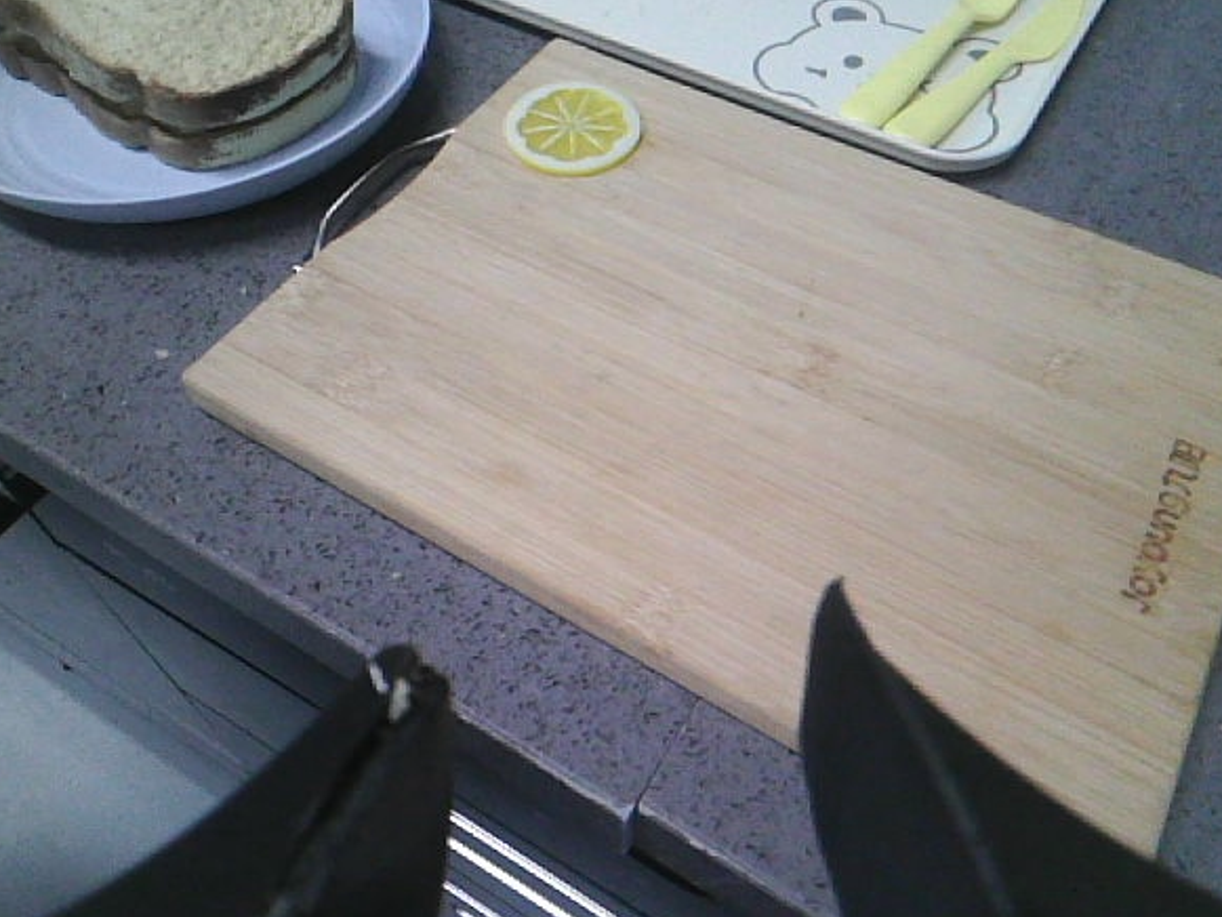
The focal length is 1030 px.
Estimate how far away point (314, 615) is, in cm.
32.4
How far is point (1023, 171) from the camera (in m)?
0.448
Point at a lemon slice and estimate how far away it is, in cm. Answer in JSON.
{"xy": [571, 129], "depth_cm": 43.3}
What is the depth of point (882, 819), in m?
0.082
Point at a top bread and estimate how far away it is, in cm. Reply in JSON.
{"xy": [188, 38], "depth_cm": 41.9}
